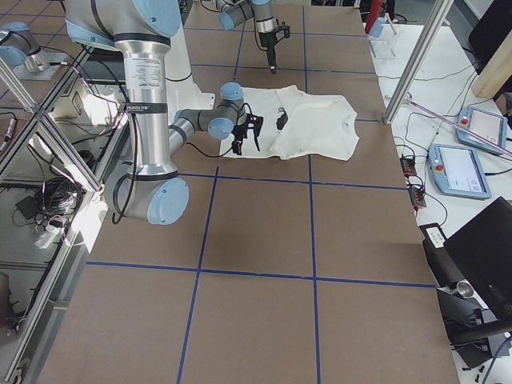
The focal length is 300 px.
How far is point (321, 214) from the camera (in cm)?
114.7
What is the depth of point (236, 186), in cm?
121.9
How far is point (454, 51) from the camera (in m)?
2.005
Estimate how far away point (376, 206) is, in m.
1.170
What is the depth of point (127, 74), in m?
0.632
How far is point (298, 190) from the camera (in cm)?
121.3
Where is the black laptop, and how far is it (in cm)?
(480, 254), 88.0 cm
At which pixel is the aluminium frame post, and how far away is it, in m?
(438, 13), 1.016 m
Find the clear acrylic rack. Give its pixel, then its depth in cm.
(384, 46), 197.6 cm
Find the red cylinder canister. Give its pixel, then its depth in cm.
(374, 11), 200.9 cm
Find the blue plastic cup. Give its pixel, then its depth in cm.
(375, 31), 197.5 cm
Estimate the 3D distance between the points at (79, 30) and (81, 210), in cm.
160.6
